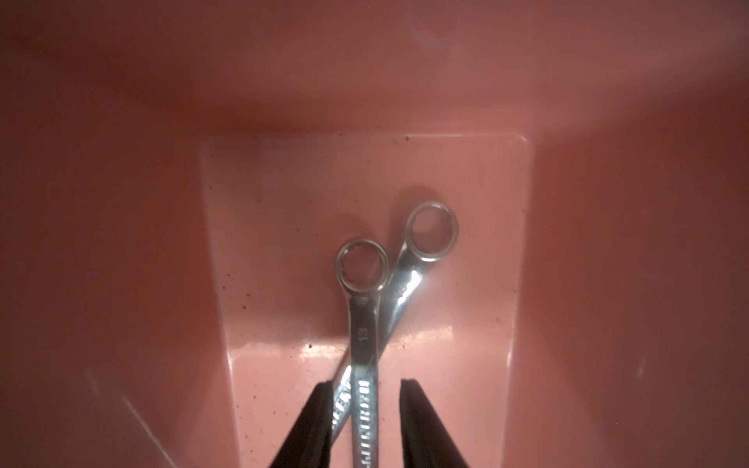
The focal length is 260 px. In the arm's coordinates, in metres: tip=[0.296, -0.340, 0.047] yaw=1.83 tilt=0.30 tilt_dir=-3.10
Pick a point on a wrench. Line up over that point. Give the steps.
Wrench: pixel (362, 324)
Where the gripper would land: (367, 351)
Gap right in the picture ≈ -0.002 m
Gap up in the picture ≈ 0.012 m
Picture right, in the arm's axes = (cos(yaw), sin(yaw)) = (cos(1.83), sin(1.83)) = (-0.256, 0.967)
Picture up, in the arm's axes = (-sin(yaw), cos(yaw)) = (-0.967, -0.256)
Move = gap right · picture right + gap up · picture up = -0.002 · (-0.256, 0.967) + 0.012 · (-0.967, -0.256) = (-0.011, -0.005) m
Target = tip + move = (0.296, -0.340) + (-0.011, -0.005) = (0.285, -0.345) m
Distance to move = √((-0.011)² + (-0.005)²) = 0.012 m
Lined up already (within 0.02 m)? 0.012 < 0.02, so yes
